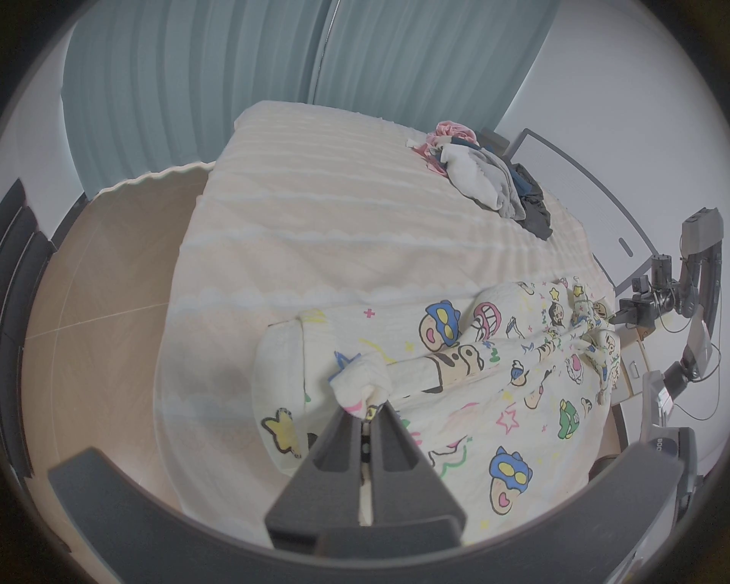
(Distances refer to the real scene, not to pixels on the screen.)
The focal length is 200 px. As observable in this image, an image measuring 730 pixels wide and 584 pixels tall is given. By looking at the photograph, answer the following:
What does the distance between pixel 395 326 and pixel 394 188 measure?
0.268 meters

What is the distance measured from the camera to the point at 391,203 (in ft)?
0.894

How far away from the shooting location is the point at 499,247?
0.292m

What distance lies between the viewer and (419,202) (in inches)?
11.93

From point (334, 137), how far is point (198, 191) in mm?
882

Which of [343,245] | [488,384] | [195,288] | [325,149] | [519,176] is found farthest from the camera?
[519,176]

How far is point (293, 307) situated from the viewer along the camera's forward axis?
138 millimetres

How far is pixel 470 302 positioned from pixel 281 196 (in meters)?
0.240

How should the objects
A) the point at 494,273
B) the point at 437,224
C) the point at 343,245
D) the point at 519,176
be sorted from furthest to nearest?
the point at 519,176
the point at 437,224
the point at 494,273
the point at 343,245

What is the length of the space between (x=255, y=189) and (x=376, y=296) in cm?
20.6

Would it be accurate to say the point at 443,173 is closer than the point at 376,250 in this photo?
No

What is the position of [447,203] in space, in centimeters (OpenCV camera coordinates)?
(15.6, -16.7, 33.8)

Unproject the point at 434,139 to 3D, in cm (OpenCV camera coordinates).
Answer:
(22.4, -49.1, 51.6)

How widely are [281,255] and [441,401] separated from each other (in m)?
0.160

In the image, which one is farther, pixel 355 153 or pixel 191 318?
pixel 355 153

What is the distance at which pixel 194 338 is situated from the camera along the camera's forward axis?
0.109m

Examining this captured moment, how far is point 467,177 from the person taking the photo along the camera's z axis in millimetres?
399

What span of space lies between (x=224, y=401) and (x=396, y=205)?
292mm

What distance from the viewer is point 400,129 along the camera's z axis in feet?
2.579

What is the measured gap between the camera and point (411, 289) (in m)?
0.181

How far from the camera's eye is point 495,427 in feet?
0.354

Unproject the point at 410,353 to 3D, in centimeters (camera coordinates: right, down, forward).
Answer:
(2.8, 3.8, 11.8)

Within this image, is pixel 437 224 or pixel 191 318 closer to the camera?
pixel 191 318
